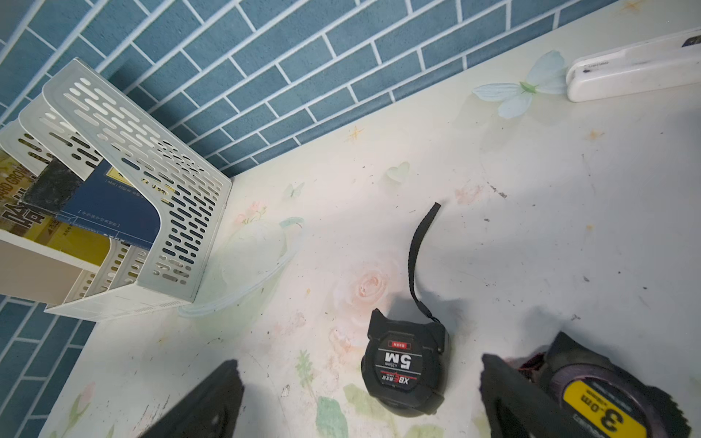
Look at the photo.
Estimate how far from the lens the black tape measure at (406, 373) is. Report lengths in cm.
19.4cm
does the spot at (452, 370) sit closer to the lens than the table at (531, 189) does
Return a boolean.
true
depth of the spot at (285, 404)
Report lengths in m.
0.268m
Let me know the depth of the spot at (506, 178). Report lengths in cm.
27.7cm
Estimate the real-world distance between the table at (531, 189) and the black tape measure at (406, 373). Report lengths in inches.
8.5in
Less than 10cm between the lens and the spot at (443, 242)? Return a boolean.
false
